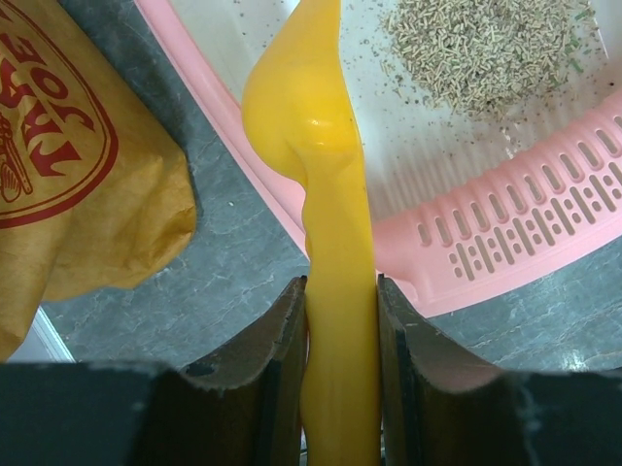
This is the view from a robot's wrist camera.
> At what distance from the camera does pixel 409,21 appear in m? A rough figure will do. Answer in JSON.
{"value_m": 0.30}
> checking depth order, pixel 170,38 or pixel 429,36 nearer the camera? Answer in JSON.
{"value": "pixel 170,38"}
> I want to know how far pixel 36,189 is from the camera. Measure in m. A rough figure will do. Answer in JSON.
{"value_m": 0.24}
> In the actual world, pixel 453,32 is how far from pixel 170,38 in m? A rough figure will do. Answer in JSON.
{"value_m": 0.20}
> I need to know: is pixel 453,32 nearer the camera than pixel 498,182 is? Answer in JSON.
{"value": false}
